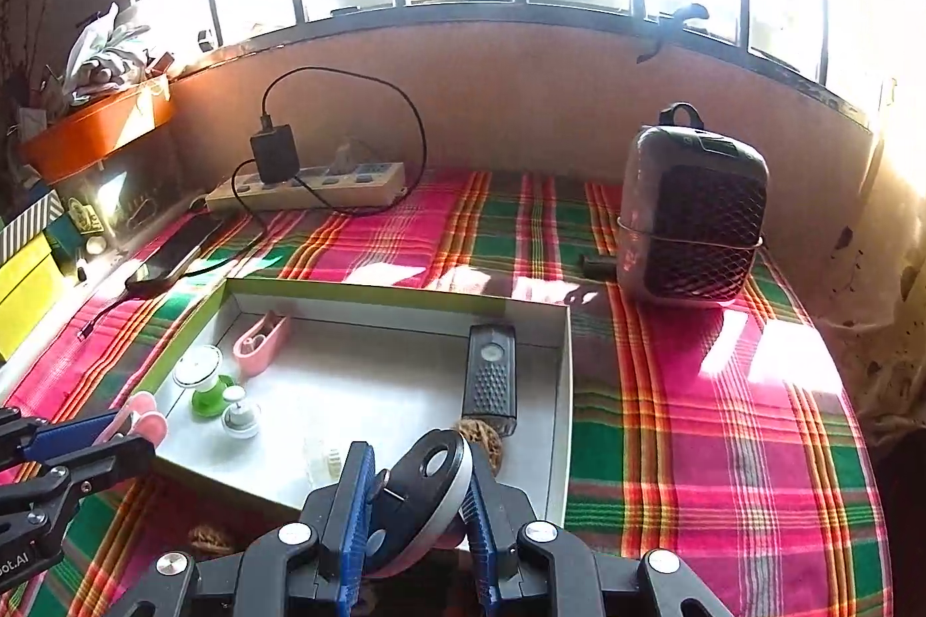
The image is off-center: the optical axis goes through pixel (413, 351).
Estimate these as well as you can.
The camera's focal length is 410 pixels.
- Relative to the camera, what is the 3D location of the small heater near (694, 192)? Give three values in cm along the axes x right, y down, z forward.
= [17.9, -10.2, 20.1]
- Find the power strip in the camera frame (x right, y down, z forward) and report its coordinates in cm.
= [-4.2, -18.1, 41.3]
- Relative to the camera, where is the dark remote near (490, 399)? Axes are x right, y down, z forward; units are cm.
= [3.9, 2.3, 19.9]
